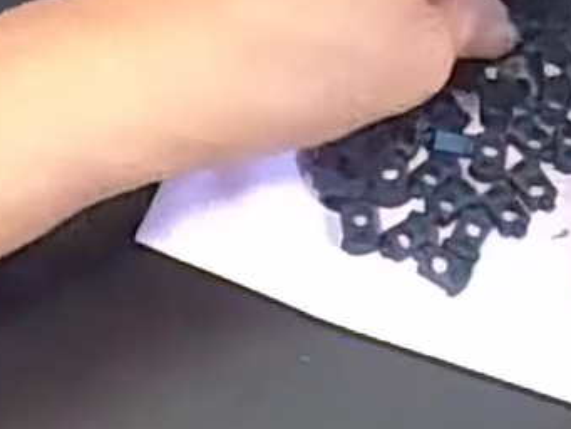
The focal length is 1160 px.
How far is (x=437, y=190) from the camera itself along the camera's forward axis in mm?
318

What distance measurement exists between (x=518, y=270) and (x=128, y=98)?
12.0cm

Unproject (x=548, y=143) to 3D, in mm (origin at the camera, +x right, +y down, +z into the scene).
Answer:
(75, -20, 326)

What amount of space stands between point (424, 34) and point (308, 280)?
77 millimetres

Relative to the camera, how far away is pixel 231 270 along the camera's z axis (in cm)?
31.4

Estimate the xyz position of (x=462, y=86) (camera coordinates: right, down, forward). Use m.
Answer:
(0.051, -0.037, 0.333)

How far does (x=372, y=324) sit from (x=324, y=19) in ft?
0.295

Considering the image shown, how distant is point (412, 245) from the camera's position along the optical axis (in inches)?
12.36

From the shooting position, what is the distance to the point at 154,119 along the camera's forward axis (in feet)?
0.850

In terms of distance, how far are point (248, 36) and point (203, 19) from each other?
0.011 meters

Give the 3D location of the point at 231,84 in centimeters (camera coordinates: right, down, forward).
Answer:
(-1.2, -2.9, 26.0)

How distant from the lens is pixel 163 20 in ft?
0.855

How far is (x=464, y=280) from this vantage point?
310 mm

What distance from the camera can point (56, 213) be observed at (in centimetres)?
26.1

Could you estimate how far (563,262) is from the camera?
315 millimetres

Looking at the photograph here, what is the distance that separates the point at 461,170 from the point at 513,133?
2.0cm

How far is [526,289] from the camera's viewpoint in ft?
1.023
